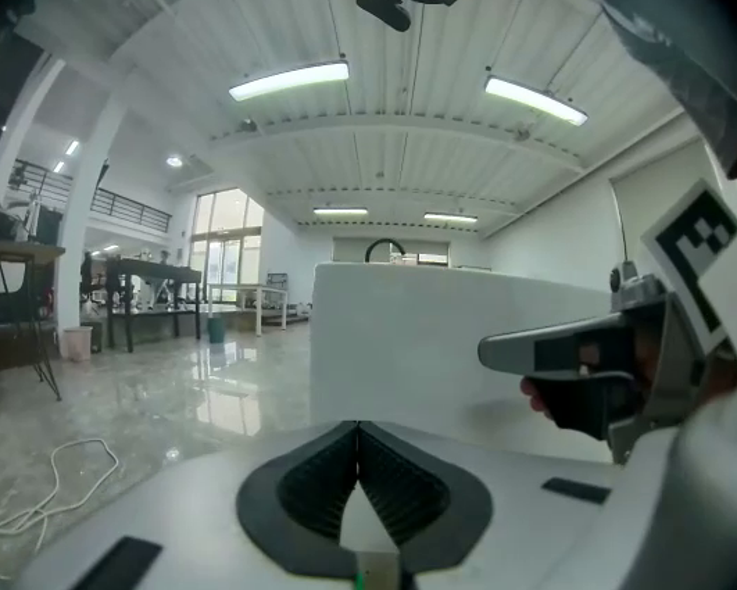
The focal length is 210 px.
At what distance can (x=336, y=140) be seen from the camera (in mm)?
2760

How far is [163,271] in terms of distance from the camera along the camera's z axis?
1636 mm

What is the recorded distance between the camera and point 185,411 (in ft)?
2.248

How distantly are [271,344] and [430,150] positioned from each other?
360.9 centimetres

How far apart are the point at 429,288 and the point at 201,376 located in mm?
1579

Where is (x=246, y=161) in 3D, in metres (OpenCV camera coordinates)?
(-2.056, -2.364, 3.022)

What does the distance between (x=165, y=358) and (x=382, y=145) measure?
3.738 metres

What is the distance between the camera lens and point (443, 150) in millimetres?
2858

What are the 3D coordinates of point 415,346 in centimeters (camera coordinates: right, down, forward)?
(6.4, 6.8, 27.3)

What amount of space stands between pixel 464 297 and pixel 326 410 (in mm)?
252

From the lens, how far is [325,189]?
4.192 meters

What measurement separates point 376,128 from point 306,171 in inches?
68.40

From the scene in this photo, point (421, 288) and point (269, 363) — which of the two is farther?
point (269, 363)

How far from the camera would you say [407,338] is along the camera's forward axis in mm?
274

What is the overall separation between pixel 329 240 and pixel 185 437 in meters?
5.442

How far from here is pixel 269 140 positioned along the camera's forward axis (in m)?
2.434

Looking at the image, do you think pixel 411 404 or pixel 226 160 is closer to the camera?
pixel 411 404

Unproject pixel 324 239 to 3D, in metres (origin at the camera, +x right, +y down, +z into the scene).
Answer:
(-1.185, -1.518, 5.554)

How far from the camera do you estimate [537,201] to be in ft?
11.412

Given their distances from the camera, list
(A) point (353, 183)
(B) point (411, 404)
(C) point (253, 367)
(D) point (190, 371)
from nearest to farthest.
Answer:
(B) point (411, 404) < (D) point (190, 371) < (C) point (253, 367) < (A) point (353, 183)

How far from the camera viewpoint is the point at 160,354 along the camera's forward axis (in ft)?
4.423

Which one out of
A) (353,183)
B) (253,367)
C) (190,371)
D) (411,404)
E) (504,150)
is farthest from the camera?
(353,183)
